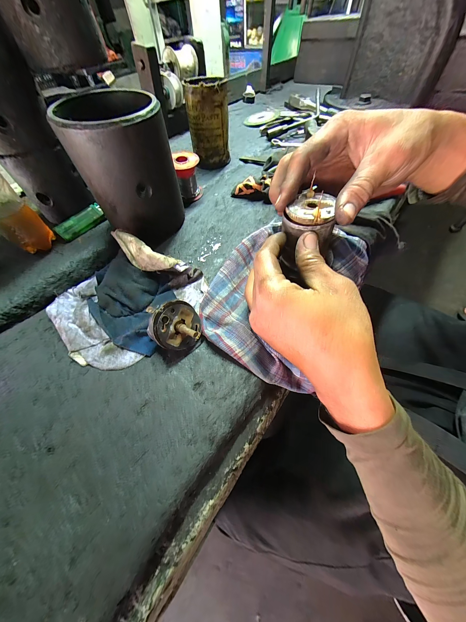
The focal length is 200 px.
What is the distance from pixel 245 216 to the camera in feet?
1.069

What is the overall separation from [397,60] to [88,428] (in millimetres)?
825

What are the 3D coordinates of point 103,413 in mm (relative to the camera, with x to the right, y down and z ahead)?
(-117, 92, 182)

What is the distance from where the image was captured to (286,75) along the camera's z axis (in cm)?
79.2

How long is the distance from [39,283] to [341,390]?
1.183 ft

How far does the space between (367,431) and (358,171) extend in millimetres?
208

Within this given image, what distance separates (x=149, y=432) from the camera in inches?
6.76

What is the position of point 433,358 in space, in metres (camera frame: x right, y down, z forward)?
(0.356, 0.084, 0.356)

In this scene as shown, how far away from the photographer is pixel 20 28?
0.193 meters

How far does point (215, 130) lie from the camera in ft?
1.182

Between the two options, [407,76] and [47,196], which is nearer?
[47,196]

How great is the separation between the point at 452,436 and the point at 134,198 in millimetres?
496

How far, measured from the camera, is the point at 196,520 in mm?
153

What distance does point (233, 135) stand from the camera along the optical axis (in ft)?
1.658

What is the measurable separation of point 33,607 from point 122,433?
0.295 ft

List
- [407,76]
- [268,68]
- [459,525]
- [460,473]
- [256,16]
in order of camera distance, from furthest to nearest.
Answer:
1. [256,16]
2. [268,68]
3. [407,76]
4. [460,473]
5. [459,525]

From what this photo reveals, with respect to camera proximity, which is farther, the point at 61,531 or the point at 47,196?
the point at 47,196

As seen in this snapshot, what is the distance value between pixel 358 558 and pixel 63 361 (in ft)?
1.366

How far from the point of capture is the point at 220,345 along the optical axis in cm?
19.5

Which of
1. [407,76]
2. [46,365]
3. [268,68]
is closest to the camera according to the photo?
[46,365]

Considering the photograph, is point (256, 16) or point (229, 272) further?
point (256, 16)

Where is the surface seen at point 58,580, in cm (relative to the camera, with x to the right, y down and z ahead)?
(-10.8, 16.6, 12.4)

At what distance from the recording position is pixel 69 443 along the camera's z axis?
169 mm
